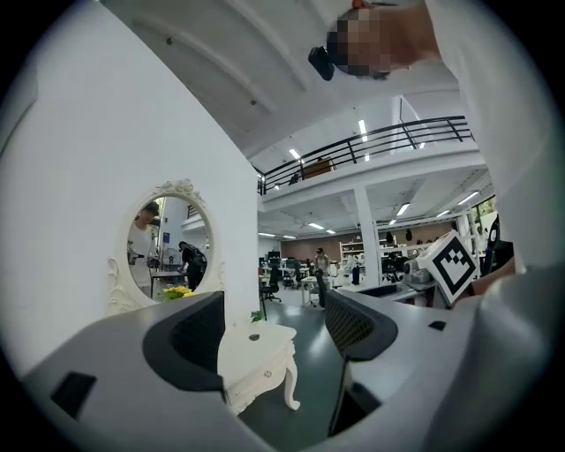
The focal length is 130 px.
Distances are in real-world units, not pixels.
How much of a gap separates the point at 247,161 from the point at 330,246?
5.441 metres

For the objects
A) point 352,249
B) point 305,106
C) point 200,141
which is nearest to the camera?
point 200,141

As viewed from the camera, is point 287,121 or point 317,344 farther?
point 287,121

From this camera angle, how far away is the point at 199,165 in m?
0.753

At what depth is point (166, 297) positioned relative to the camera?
0.547 m

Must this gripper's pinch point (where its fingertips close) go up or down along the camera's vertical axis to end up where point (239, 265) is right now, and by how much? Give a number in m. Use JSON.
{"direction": "down", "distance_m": 0.239}

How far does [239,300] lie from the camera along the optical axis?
0.858 m

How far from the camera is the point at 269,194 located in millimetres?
3535

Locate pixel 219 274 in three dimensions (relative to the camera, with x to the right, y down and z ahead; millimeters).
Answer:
(-374, 302, 756)

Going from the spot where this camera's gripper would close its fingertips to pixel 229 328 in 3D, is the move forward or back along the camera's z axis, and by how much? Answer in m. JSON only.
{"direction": "forward", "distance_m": 0.495}

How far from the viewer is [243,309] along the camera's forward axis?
34.07 inches

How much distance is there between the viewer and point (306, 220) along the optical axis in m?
5.003

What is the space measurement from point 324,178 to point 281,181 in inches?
62.85

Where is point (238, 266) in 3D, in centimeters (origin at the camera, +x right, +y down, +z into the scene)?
(-29.7, 29.6, 91.8)

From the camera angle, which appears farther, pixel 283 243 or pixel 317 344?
pixel 283 243

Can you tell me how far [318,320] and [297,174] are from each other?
3.538m

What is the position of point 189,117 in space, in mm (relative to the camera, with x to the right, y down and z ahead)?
(-652, -775, 691)

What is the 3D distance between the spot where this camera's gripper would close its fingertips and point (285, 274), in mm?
5708

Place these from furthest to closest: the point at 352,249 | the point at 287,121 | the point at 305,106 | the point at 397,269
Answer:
the point at 352,249
the point at 287,121
the point at 305,106
the point at 397,269

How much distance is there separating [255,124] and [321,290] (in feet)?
17.036

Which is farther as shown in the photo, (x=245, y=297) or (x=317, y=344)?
(x=317, y=344)

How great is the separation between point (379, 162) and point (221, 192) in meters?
2.715

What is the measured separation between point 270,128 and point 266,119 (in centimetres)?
33.5

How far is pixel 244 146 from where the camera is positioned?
14.825 ft

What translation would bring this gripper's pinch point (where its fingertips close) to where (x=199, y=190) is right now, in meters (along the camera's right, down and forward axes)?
(-0.498, -0.269, 0.624)

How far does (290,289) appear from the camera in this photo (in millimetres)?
5049

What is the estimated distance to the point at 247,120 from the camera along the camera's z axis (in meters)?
3.615
